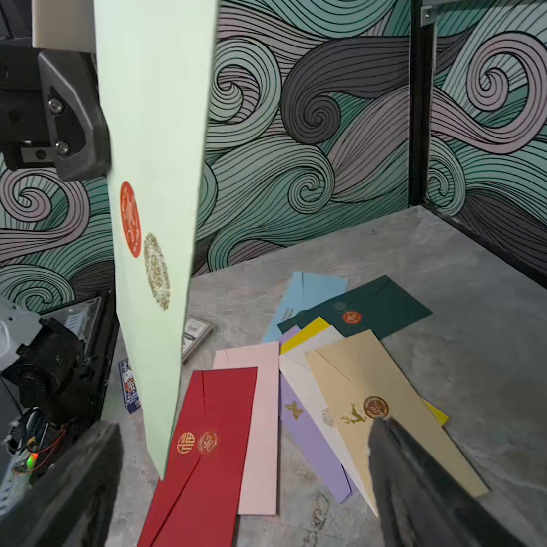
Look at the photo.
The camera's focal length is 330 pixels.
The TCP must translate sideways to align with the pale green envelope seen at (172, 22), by 1.4 cm left.
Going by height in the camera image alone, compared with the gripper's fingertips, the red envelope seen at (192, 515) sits lower.
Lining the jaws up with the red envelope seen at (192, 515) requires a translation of 5.5 cm left and 33.6 cm down.
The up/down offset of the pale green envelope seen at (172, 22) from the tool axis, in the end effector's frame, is 9.6 cm up.
